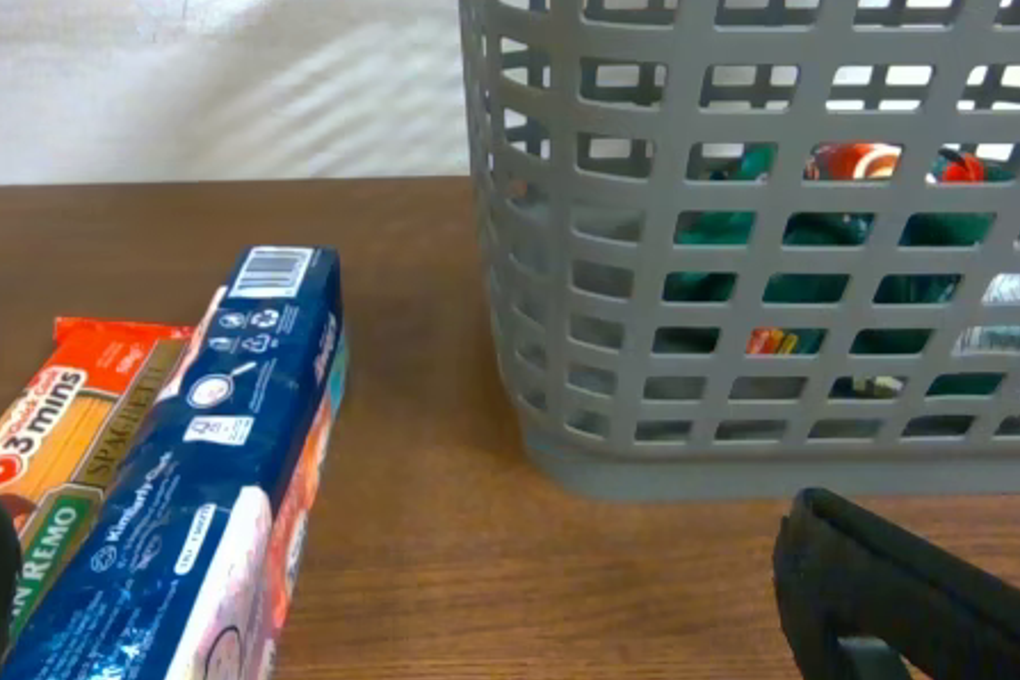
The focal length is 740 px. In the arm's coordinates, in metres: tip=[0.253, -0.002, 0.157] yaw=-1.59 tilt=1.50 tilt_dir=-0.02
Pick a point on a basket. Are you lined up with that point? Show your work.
Basket: at (806, 55)
Going straight down, the gripper lands: below the picture
Offset right in the picture ≈ 0.100 m
Offset up in the picture ≈ 0.129 m
Picture right, in the arm's axes = (cos(yaw), sin(yaw)) = (cos(-1.59), sin(-1.59)) = (-0.019, -1.000)
Picture up, in the arm's axes = (-sin(yaw), cos(yaw)) = (1.000, -0.019)
Move = offset right × picture right + offset up × picture up = 0.100 × (-0.019, -1.000) + 0.129 × (1.000, -0.019) = (0.127, -0.102) m
Target = tip + move = (0.253, -0.002) + (0.127, -0.102) = (0.380, -0.104) m
Distance to move = √(0.127² + (-0.102)²) = 0.163 m
Lined up (within 0.02 m)? 0.163 ≥ 0.02, so no
